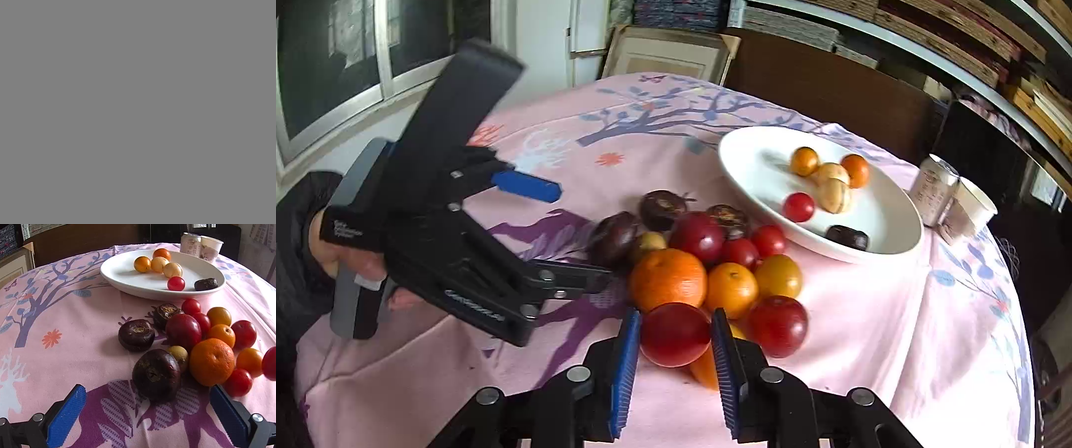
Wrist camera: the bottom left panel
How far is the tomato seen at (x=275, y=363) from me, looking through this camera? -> About 0.084 m from the camera.
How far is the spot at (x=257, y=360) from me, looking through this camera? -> About 0.123 m from the camera.
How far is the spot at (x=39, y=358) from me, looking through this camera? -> About 0.165 m from the camera.
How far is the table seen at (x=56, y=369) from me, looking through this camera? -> About 0.155 m from the camera.
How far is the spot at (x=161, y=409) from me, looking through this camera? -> About 0.125 m from the camera.
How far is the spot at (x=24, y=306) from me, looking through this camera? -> About 0.255 m from the camera.
